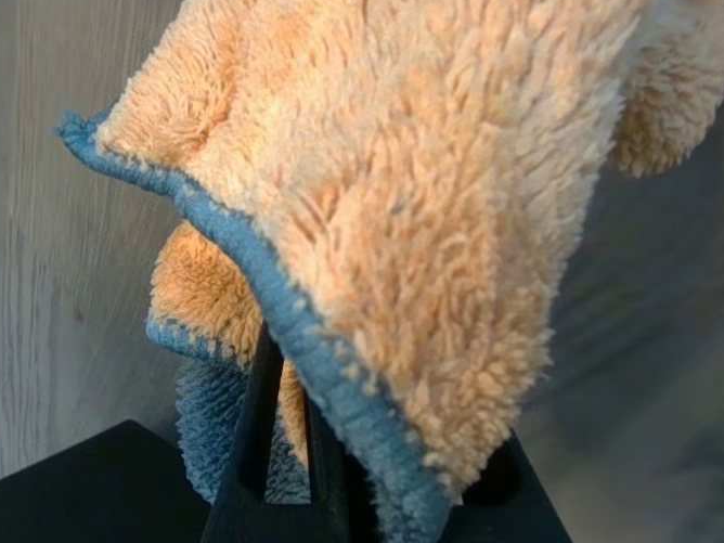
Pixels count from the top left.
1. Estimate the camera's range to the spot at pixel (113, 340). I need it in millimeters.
470 mm
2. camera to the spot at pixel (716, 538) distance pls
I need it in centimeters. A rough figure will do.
24 cm
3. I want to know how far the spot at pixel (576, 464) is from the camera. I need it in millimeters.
272 mm
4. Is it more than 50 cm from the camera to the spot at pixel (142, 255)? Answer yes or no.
no
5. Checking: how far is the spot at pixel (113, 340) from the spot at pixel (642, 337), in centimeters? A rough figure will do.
35 cm
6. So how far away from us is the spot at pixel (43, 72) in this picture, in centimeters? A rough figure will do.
39 cm
